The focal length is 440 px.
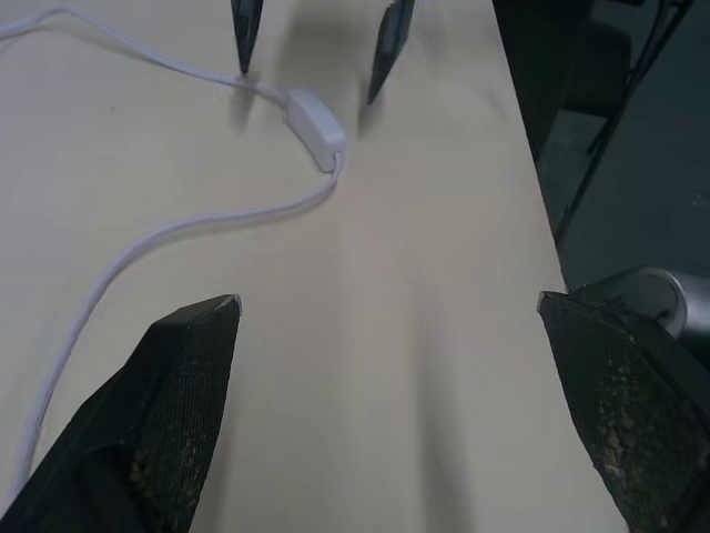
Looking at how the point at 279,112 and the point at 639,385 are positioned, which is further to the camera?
the point at 279,112

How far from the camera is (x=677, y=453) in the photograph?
60 mm

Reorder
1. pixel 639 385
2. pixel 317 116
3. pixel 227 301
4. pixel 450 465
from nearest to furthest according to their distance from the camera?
pixel 639 385
pixel 227 301
pixel 450 465
pixel 317 116

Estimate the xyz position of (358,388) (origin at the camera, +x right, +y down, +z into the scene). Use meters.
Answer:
(0.002, 0.049, 0.178)

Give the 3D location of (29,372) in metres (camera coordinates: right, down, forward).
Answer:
(-0.121, 0.039, 0.160)

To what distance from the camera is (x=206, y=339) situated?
81 millimetres

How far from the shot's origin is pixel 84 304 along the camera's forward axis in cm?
18.0

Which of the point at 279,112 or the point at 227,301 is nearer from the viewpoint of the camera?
the point at 227,301

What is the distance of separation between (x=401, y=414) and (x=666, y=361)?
122 millimetres

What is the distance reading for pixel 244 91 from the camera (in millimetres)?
279

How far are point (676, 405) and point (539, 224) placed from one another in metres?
0.210

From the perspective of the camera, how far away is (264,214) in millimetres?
224

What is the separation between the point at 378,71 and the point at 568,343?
0.190 meters

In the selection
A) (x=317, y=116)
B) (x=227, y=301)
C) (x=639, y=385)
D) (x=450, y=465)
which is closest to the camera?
(x=639, y=385)

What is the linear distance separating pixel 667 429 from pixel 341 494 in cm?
12.0

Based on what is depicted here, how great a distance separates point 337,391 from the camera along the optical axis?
17.6 centimetres

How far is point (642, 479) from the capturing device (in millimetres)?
67

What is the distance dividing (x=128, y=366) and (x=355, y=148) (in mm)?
217

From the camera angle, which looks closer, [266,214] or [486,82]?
[266,214]

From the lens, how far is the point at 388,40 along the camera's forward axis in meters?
0.226

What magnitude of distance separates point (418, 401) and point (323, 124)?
0.152 metres

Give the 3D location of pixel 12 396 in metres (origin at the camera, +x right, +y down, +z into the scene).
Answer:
(-0.123, 0.046, 0.155)

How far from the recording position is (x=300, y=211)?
0.751ft
